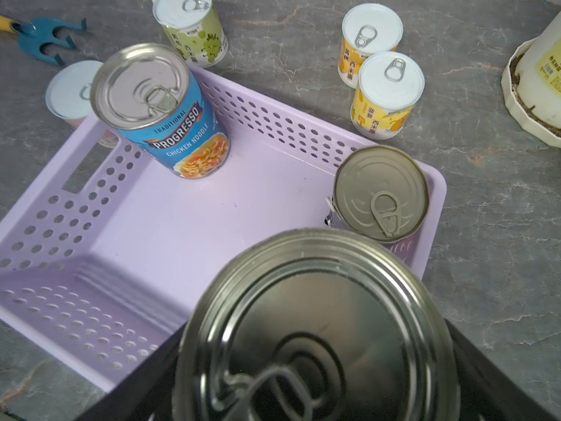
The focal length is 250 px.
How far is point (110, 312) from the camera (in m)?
0.240
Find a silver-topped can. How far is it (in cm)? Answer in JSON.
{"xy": [380, 194], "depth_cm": 18.6}
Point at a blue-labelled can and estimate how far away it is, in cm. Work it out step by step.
Position in the image: (161, 111)
Edges: (139, 145), (192, 74)
Span in pixels = sqrt((192 - 139)**2 + (145 - 74)**2) = 89 px
Actual span ~ 7.4 cm
Distance from the camera = focal length * actual span / span in pixels = 250 * 7.4 / 89 = 20.8 cm
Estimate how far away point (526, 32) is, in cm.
38.1
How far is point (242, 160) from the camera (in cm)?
31.2
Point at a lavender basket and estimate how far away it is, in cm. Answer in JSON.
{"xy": [149, 229], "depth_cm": 28.7}
